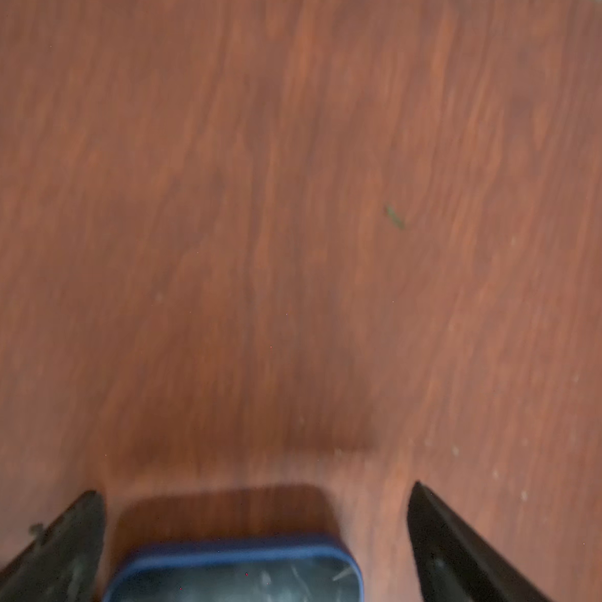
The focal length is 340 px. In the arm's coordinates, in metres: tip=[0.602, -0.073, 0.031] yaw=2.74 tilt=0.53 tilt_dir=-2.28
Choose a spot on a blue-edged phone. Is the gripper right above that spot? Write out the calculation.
Blue-edged phone: at (232, 570)
Where the gripper would land: (252, 476)
Offset right in the picture ≈ -0.007 m
Offset up in the picture ≈ -0.020 m
Picture right, in the arm's axes = (cos(yaw), sin(yaw)) = (cos(2.74), sin(2.74)) = (-0.920, 0.391)
Picture up, in the arm's axes = (-sin(yaw), cos(yaw)) = (-0.391, -0.920)
Move = offset right × picture right + offset up × picture up = -0.007 × (-0.920, 0.391) + (-0.020) × (-0.391, -0.920) = (0.014, 0.016) m
Goal = tip + move = (0.602, -0.073) + (0.014, 0.016) = (0.616, -0.057) m
Length of the move = √(0.014² + 0.016²) = 0.021 m
Lined up (within 0.02 m)? 0.021 ≥ 0.02, so no
